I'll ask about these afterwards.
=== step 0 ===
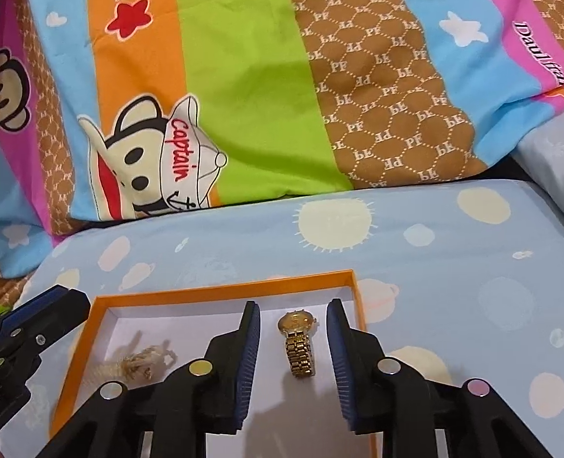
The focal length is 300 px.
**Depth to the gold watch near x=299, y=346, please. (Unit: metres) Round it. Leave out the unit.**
0.16

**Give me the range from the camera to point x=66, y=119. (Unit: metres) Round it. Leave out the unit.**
0.36

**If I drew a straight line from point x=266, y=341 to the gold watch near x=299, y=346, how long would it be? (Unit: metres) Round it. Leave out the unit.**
0.03

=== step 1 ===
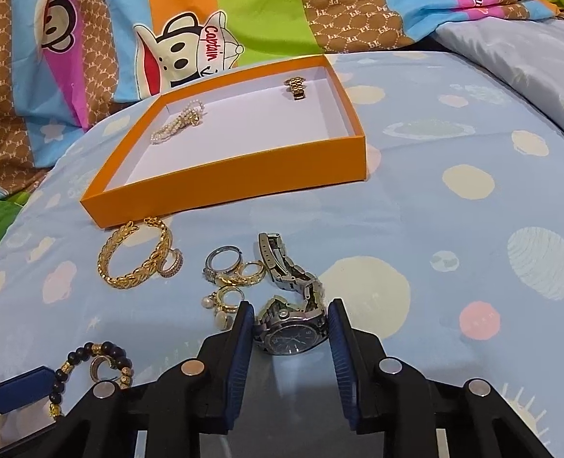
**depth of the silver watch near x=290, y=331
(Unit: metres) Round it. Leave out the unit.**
0.12

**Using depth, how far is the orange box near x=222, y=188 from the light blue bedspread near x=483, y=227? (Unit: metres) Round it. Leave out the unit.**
0.16

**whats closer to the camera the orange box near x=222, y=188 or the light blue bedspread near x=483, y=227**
light blue bedspread

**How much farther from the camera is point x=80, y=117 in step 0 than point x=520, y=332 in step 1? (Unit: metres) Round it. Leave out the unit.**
0.22

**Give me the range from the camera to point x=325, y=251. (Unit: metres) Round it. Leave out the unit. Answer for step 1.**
0.15

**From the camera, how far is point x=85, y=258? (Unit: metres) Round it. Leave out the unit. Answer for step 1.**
0.20

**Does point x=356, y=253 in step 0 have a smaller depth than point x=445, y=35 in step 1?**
Yes

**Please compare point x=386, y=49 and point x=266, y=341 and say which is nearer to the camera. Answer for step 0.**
point x=266, y=341

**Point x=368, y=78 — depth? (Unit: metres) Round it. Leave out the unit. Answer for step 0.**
0.29

